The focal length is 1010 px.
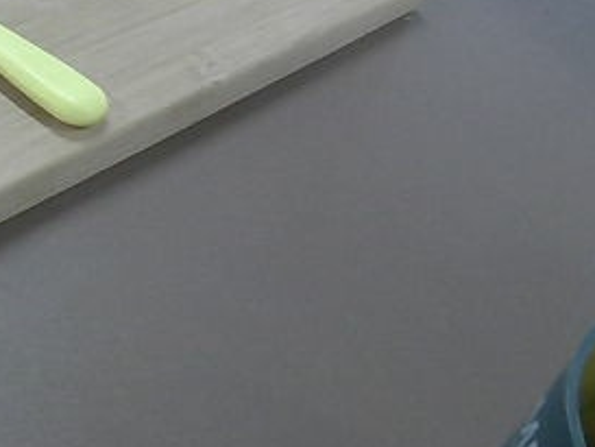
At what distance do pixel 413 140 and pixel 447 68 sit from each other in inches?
2.36

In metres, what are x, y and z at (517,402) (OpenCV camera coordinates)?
(0.075, 0.061, 0.345)

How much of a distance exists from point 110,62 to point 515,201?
17.1 centimetres

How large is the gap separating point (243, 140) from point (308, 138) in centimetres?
2.8

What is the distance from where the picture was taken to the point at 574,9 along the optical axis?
0.541 meters

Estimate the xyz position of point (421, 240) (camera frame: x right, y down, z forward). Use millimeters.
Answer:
(47, 7, 388)

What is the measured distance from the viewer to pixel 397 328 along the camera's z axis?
353 mm

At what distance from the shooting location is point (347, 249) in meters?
0.374

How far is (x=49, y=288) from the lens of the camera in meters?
0.322

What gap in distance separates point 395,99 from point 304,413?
0.176 metres

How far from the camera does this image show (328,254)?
1.210 ft

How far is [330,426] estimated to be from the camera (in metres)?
0.316

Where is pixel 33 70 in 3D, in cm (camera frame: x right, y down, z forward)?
(-9.1, -5.3, 35.3)

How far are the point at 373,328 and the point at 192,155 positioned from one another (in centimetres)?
9.7

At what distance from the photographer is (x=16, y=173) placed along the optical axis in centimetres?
33.0

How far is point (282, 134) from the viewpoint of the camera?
40.8 centimetres

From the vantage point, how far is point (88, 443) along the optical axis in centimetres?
28.7
